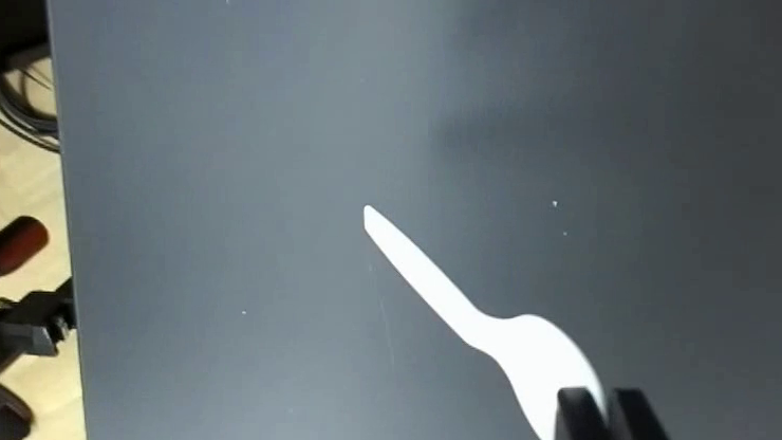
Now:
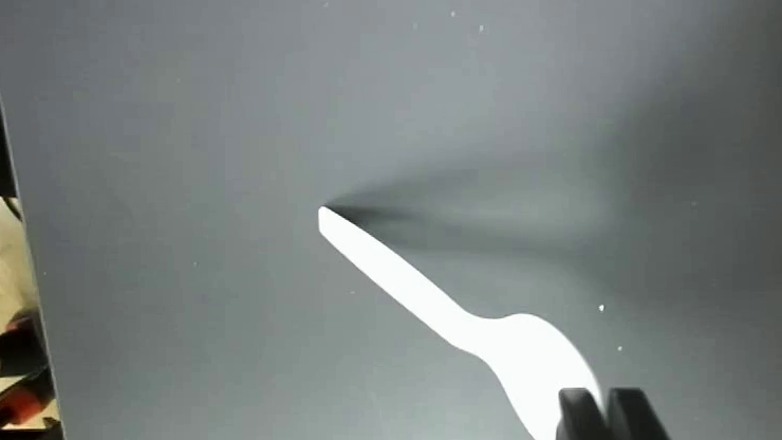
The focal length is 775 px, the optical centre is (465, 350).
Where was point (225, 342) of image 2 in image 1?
[245, 222]
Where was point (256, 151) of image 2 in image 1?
[292, 65]
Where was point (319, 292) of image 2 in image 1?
[334, 183]
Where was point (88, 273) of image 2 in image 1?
[119, 160]
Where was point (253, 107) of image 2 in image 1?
[293, 29]
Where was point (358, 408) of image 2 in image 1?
[357, 278]
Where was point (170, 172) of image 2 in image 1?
[211, 77]
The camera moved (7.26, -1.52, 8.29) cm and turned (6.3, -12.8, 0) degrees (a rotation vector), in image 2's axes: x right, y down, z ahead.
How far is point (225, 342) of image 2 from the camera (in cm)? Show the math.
Same point in image 1: (245, 222)
Lens distortion: small
With the camera's turn undone = (245, 222) rotated by (-6.3, 12.8, 0) degrees = (425, 312)
Shift in x = 425 - 225 = 200 px
Pixels from centre = 425 - 465 = -40 px
Depth = (focal length * move right - pixels from centre * move ahead) / shift = (775 * 7.26 - (-40) * 8.29) / 200 = (5626.5 - (-331.6)) / 200 = 5958.1 / 200 = 29.8 cm
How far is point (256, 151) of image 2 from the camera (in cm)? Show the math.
Same point in image 1: (292, 65)
Lens distortion: small
With the camera's turn undone = (292, 65) rotated by (-6.3, 12.8, 0) degrees = (471, 164)
Shift in x = 471 - 256 = 215 px
Pixels from centre = 471 - 465 = 6 px
Depth = (focal length * move right - pixels from centre * move ahead) / shift = (775 * 7.26 - 6 * 8.29) / 215 = (5626.5 - 49.74) / 215 = 5576.76 / 215 = 25.9 cm
